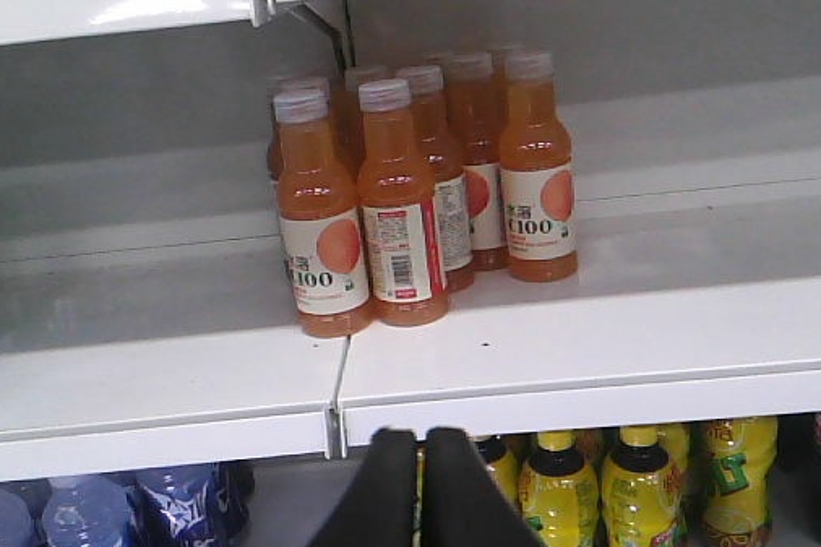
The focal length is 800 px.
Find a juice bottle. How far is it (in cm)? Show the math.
Pixel: (536, 140)
Opposite edges: (529, 53), (543, 281)
Apparent span = √((543 − 529)² + (281 − 53)²) = 228 px
Actual span ≈ 19.8 cm
Distance = focal length × actual span / apparent span = 800 × 19.8 / 228 = 69.5 cm
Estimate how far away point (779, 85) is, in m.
0.809
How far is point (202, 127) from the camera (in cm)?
84.5
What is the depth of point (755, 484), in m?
0.750
